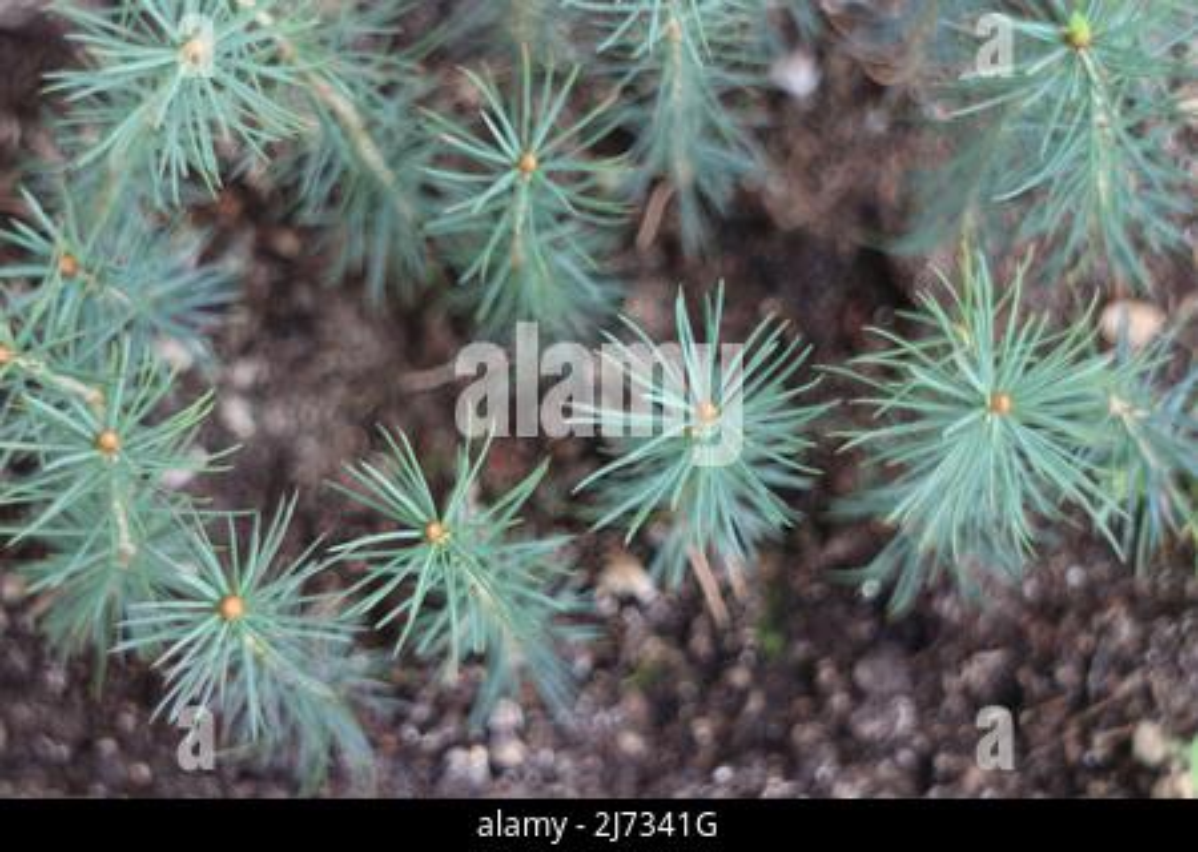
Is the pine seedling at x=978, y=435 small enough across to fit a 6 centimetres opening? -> Yes
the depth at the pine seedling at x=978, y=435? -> About 14.9 inches.
